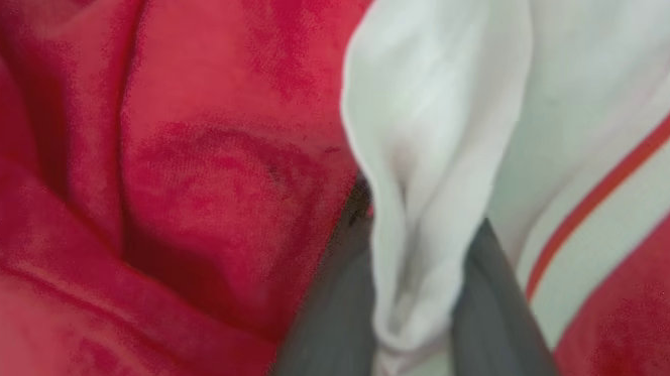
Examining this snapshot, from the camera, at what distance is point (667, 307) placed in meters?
0.10

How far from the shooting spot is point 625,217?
0.319 ft

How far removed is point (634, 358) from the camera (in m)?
0.10

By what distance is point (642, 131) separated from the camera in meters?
0.10

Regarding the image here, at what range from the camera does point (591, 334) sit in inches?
4.01

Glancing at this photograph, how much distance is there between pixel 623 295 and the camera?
100mm
